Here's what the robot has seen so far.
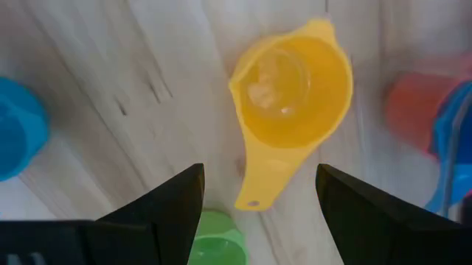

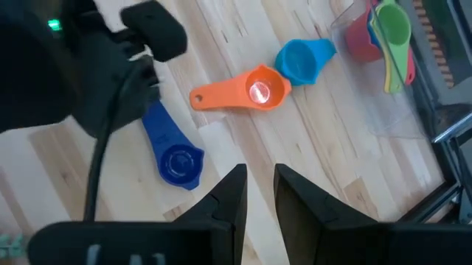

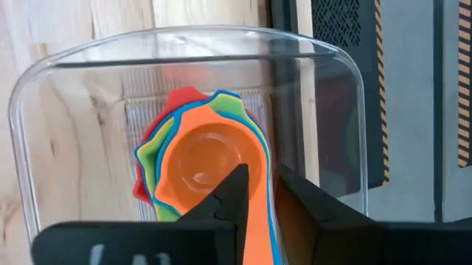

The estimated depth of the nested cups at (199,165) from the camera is 0.14 meters.
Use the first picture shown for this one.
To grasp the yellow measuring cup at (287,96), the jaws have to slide right.
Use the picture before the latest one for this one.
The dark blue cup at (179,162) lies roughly 0.21 meters from the fingertips.
